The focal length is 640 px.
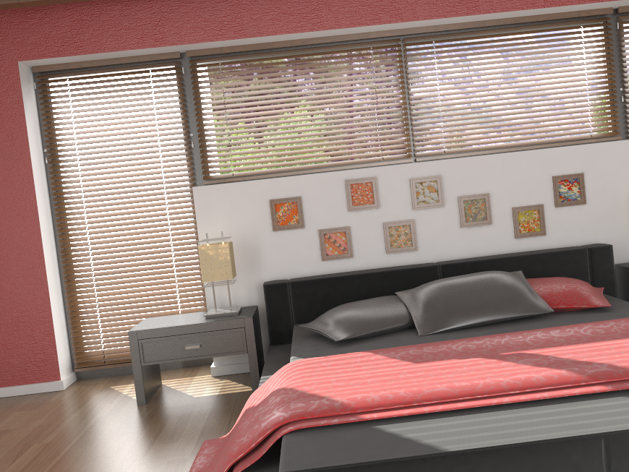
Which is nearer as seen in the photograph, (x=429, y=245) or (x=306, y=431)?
(x=306, y=431)

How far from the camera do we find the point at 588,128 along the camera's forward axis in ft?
14.3

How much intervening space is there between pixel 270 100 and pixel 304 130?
300 mm

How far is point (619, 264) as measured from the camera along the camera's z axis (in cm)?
398

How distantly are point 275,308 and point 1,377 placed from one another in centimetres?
185

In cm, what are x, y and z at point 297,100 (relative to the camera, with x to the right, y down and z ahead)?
(-11, -91, 433)

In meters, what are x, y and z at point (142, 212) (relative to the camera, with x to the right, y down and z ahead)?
(-1.14, -0.16, 4.29)

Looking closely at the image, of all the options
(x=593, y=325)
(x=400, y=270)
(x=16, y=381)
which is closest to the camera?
(x=593, y=325)

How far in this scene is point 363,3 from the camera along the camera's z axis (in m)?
4.06

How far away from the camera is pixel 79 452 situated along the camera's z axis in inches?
118

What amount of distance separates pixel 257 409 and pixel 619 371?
4.25ft

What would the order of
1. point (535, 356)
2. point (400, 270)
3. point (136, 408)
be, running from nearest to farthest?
point (535, 356) < point (136, 408) < point (400, 270)

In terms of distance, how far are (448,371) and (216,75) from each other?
269cm

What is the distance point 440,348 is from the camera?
2786 millimetres

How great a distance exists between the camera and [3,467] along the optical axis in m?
2.94

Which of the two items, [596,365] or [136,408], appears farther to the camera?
[136,408]

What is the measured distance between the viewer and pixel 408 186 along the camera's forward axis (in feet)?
13.2

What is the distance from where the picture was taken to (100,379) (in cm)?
433

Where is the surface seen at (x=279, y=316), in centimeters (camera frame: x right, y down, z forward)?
(-21, 48, 388)

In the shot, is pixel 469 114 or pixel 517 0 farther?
pixel 469 114

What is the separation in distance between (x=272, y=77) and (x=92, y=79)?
1196 millimetres

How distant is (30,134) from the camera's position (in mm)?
4114

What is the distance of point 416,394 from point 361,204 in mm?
2006
